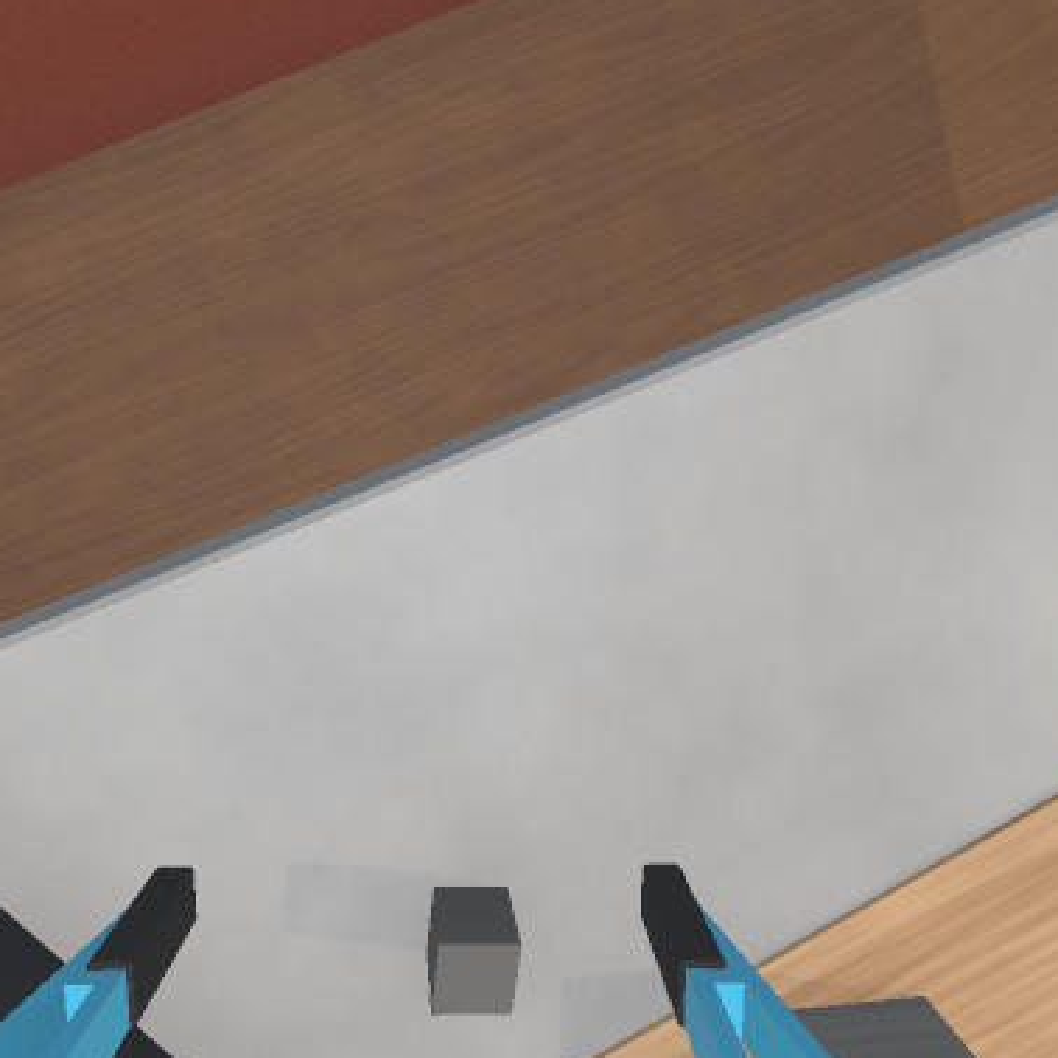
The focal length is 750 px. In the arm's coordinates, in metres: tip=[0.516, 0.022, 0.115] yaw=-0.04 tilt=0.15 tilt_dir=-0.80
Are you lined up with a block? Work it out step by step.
Block: at (471, 953)
Spot straight below the gripper: (408, 733)
Offset right in the picture ≈ 0.013 m
Offset up in the picture ≈ -0.048 m
Picture right, in the arm's axes = (cos(yaw), sin(yaw)) = (cos(-0.04), sin(-0.04)) = (0.999, -0.040)
Picture up, in the arm's axes = (-sin(yaw), cos(yaw)) = (0.040, 0.999)
Move = offset right * picture right + offset up * picture up = 0.013 * (0.999, -0.040) + (-0.048) * (0.040, 0.999) = (0.011, -0.048) m
New position = tip + move = (0.516, 0.022) + (0.011, -0.048) = (0.527, -0.026) m
Distance to move = sqrt(0.011^2 + (-0.048)^2) = 0.049 m
Lined up (within 0.02 m)? 0.049 >= 0.02, so no
